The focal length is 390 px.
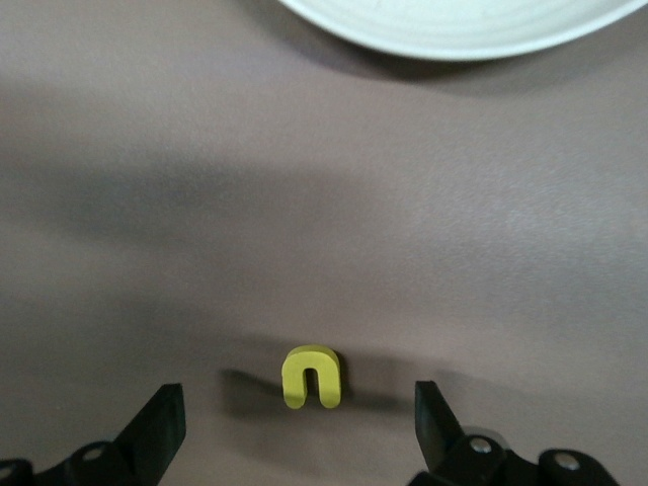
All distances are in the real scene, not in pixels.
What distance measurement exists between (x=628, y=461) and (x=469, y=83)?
0.537 feet

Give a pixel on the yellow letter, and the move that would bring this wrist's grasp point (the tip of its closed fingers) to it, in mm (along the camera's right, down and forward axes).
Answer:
(311, 357), offset (5, -15, -9)

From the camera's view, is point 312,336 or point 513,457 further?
point 312,336

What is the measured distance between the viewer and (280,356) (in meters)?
0.16

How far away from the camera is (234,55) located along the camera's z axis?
153mm

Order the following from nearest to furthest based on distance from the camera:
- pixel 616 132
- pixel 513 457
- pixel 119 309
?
1. pixel 513 457
2. pixel 616 132
3. pixel 119 309

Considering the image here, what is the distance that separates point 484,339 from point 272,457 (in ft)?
0.34

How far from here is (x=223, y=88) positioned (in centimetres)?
15.5

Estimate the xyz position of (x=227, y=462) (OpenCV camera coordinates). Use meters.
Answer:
(-0.044, 0.096, 0.171)

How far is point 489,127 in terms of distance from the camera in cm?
14.9

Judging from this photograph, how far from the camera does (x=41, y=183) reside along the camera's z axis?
16.5 centimetres

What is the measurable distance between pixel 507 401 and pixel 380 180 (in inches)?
4.09

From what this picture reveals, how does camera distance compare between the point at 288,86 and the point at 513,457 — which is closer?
the point at 513,457

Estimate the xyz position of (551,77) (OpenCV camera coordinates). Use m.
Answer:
(0.084, -0.063, 0.146)

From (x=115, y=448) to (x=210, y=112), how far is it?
12.0 cm

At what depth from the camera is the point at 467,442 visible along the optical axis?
105 mm

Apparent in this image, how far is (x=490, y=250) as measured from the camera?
0.15 metres

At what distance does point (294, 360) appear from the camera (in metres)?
0.15
